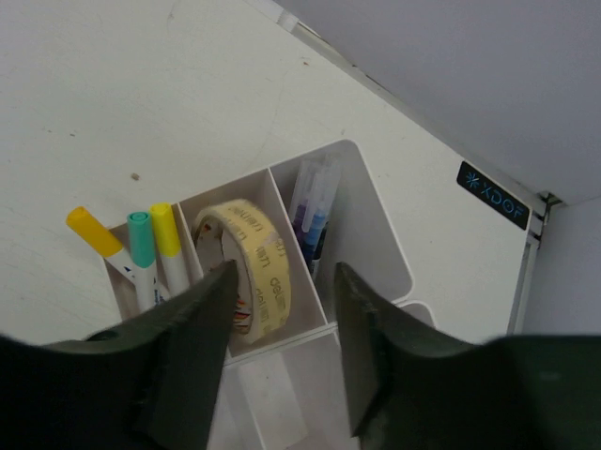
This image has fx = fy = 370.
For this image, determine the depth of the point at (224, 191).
0.215m
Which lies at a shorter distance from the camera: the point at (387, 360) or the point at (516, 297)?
the point at (387, 360)
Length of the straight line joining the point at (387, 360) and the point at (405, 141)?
0.369m
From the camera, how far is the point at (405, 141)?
0.399m
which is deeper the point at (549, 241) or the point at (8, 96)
the point at (549, 241)
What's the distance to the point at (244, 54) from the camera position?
0.353m
